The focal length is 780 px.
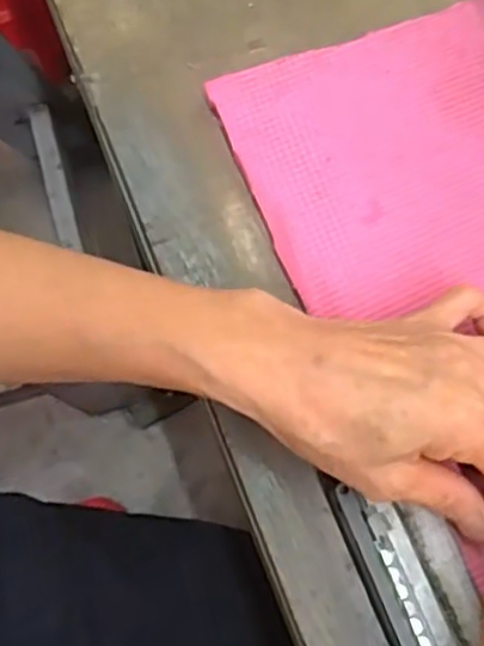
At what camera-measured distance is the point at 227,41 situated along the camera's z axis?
0.436m

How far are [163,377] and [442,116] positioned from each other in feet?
0.724

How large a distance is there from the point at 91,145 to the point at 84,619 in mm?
793

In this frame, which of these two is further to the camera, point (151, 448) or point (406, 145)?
point (151, 448)

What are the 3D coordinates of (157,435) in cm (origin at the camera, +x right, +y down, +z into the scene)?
(-11.2, 14.9, 107.7)

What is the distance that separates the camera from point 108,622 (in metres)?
0.525

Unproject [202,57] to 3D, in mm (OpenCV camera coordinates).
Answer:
(-22, -150, 434)

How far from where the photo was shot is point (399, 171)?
15.99 inches

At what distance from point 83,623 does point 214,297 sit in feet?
0.948

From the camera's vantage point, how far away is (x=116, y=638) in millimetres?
521

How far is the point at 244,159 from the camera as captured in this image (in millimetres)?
408

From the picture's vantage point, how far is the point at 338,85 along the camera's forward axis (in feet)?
1.374

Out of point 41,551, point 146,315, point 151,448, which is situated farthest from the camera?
point 151,448

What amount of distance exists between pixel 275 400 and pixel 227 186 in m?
0.150

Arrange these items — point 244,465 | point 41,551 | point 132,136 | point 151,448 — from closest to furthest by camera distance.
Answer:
1. point 244,465
2. point 132,136
3. point 41,551
4. point 151,448

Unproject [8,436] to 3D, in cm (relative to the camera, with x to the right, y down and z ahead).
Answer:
(-30.5, 14.7, 107.2)

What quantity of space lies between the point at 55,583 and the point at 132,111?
30.4cm

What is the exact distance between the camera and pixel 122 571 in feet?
1.814

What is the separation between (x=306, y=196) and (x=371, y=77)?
0.082 m

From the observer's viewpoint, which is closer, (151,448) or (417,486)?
(417,486)

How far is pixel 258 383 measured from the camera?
0.997ft

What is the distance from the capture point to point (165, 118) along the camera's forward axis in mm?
425

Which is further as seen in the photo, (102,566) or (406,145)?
(102,566)
